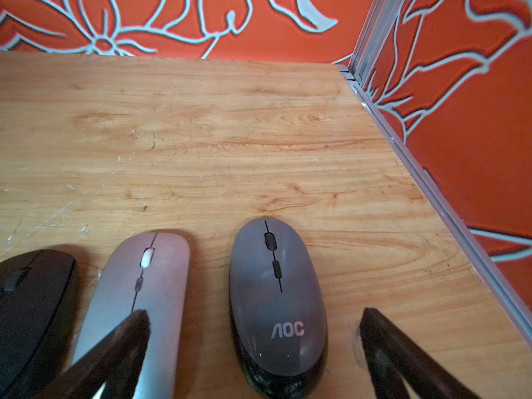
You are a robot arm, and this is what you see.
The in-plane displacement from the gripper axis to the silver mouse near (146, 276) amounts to 7.2 centimetres to the left and 2.1 centimetres down.
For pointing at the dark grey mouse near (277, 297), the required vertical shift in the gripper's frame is down.
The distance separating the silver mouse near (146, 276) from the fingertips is 8.8 centimetres.
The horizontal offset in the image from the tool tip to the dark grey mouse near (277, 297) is 1.3 centimetres to the right.
